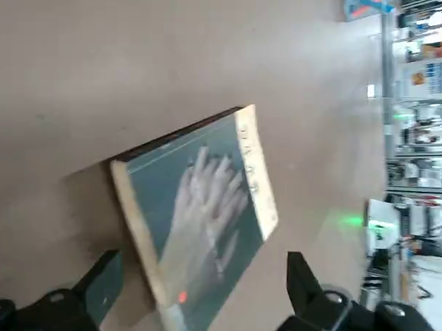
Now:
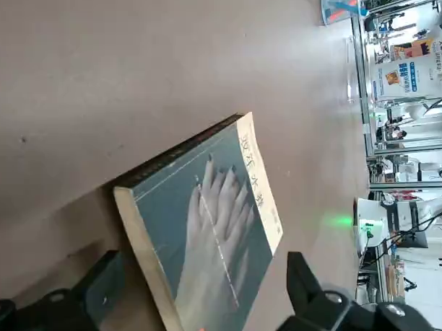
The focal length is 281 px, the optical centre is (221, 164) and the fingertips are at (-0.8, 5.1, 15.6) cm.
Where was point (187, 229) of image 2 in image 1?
[176, 203]
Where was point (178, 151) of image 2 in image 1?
[175, 135]
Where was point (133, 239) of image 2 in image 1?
[126, 206]
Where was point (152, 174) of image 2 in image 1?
[147, 152]
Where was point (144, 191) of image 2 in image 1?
[138, 166]
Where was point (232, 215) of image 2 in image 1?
[224, 197]
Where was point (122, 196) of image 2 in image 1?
[117, 168]
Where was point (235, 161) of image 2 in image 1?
[231, 149]
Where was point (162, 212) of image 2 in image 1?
[153, 185]
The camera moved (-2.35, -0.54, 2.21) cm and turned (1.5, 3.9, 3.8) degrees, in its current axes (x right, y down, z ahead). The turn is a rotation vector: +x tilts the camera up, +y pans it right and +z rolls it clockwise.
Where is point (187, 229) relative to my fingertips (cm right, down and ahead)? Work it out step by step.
Same point in image 1: (176, 203)
Lens distortion: small
Without the rotation = (176, 203) rotated by (-1.5, -3.9, -3.8) degrees = (159, 215)
Disparity in x = 159 - 187 = -28 px
Pixels from centre = 159 - 221 = -62 px
Depth = (focal length * move right - pixels from centre * move ahead) / disparity = (281 * (-2.35) - (-62) * 2.21) / (-28) = (-660.35 - (-137.02)) / (-28) = -523.33 / (-28) = 18.7 cm
Right of the camera = (x - centre x) * depth / focal length = (187 - 221) * 18.7 / 281 = -2.3 cm
Down from the camera = (y - centre y) * depth / focal length = (229 - 164) * 18.7 / 281 = 4.3 cm
From the fingertips = (right, down, depth) - fingertips = (-2.3, 4.3, 18.7) - (-0.8, 5.1, 15.6) = (-1.5, -0.8, 3.1) cm
Would closing now pinch that exact spot? no
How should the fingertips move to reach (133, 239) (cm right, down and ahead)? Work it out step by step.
Same point in image 1: (126, 206)
Lens distortion: small
Without the rotation = (126, 206) rotated by (-1.5, -3.9, -3.8) degrees = (107, 222)
Disparity in x = 107 - 133 = -26 px
Pixels from centre = 107 - 221 = -114 px
Depth = (focal length * move right - pixels from centre * move ahead) / disparity = (281 * (-2.35) - (-114) * 2.21) / (-26) = (-660.35 - (-251.94)) / (-26) = -408.41 / (-26) = 15.7 cm
Right of the camera = (x - centre x) * depth / focal length = (133 - 221) * 15.7 / 281 = -4.9 cm
Down from the camera = (y - centre y) * depth / focal length = (239 - 164) * 15.7 / 281 = 4.2 cm
From the fingertips = (right, down, depth) - fingertips = (-4.9, 4.2, 15.7) - (-0.8, 5.1, 15.6) = (-4.1, -0.9, 0.1) cm
Would closing now pinch that exact spot? maybe
